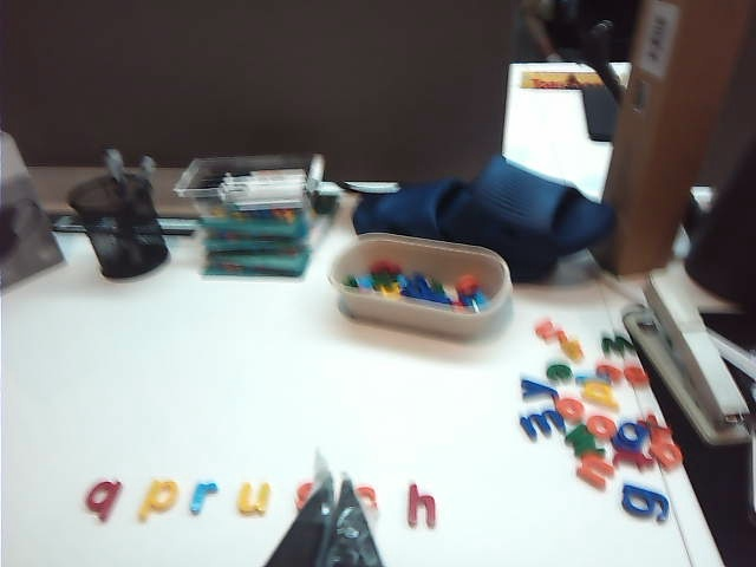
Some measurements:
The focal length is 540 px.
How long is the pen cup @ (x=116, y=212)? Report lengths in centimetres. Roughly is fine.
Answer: 13 centimetres
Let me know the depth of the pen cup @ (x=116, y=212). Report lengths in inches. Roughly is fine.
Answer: 24 inches
